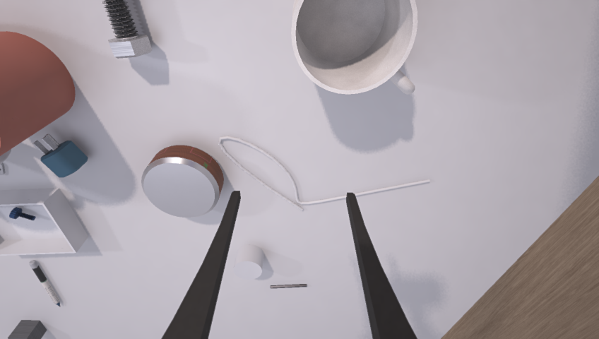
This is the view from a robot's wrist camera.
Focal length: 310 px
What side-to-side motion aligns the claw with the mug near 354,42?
right by 2.1 in
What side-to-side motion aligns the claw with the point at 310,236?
right by 0.7 in
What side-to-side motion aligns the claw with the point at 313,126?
right by 0.7 in
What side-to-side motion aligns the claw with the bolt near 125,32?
left by 5.7 in
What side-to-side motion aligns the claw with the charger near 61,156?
left by 9.7 in
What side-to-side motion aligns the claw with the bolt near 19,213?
left by 13.8 in
